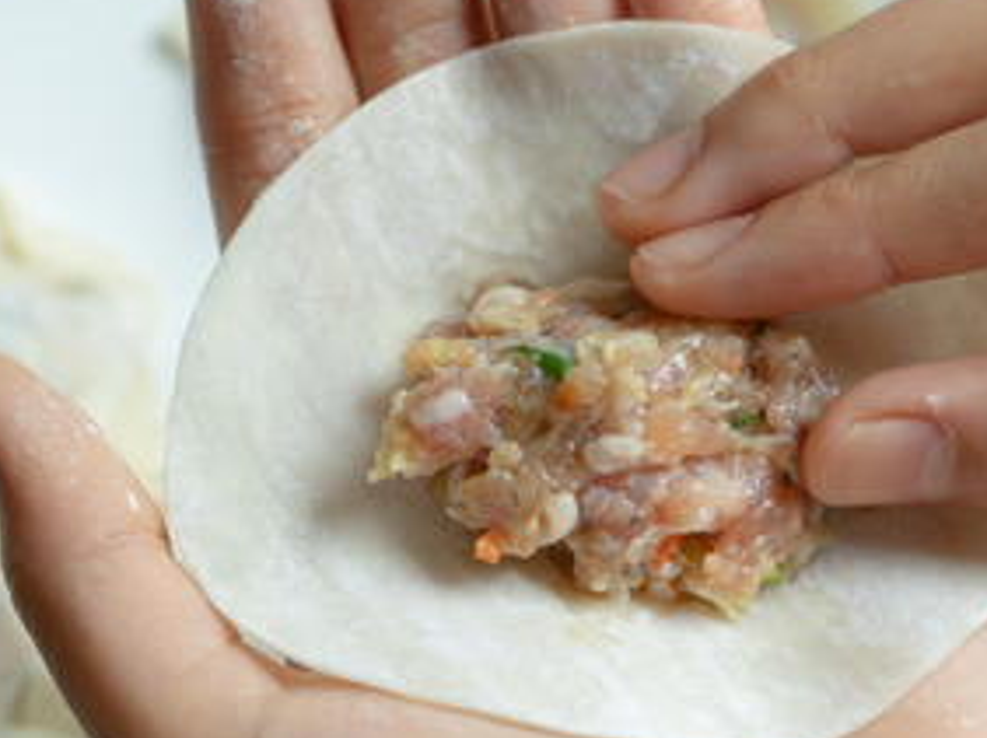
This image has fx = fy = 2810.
Is the uncooked dumpling at pixel (x=414, y=564) small enough across to fit a 20 cm opening?
yes
Find the distance between the uncooked dumpling at pixel (x=414, y=564) and the camera.
Roughly 29.6 cm from the viewpoint.
